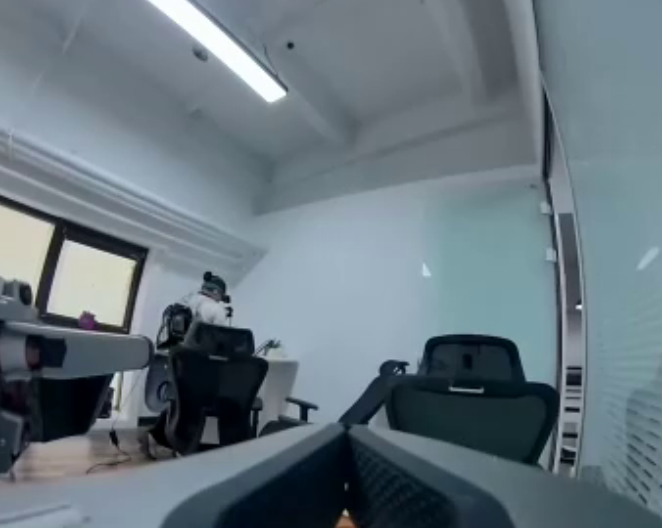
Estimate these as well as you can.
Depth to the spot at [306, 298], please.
Depth: 2.764 meters.
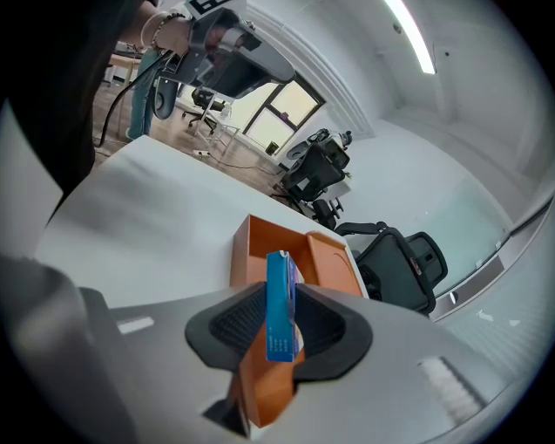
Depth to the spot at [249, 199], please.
Depth: 0.332 meters.
